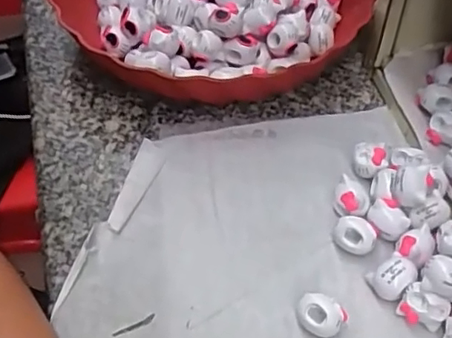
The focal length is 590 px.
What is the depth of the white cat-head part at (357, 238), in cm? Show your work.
Endpoints: (332, 235), (377, 235)
Actual size ≈ 2.7 cm
Size in pixels = 377 - 332 = 45 px
Depth = focal length * actual size / size in pixels = 590 * 2.7 / 45 = 35.4 cm
